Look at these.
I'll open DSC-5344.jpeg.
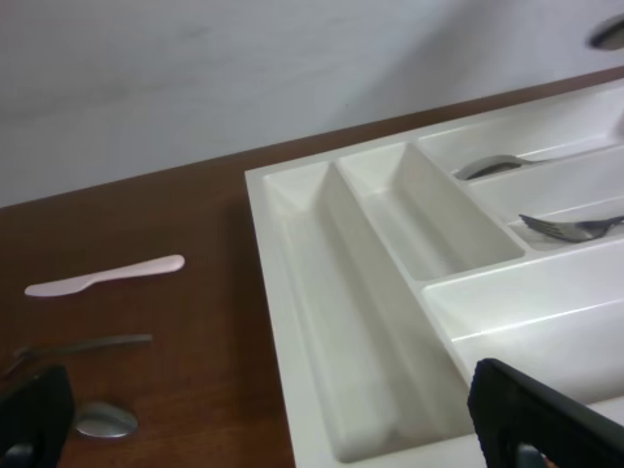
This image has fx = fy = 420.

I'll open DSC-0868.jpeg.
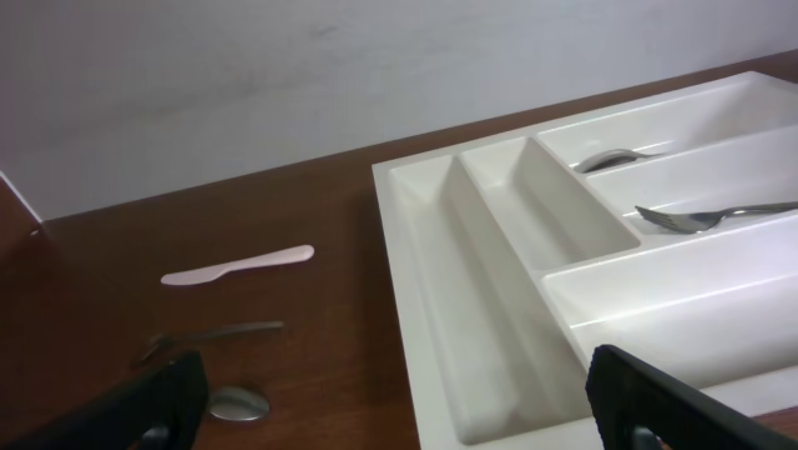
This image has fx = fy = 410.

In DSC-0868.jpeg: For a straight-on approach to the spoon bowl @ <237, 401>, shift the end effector 0.113 m left and 0.162 m down.
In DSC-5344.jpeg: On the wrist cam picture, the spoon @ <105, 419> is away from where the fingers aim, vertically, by 0.162 m down.
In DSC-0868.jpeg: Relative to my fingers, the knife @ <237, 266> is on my left.
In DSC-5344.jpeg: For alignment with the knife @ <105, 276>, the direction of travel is left.
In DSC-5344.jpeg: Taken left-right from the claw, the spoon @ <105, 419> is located 0.112 m left.
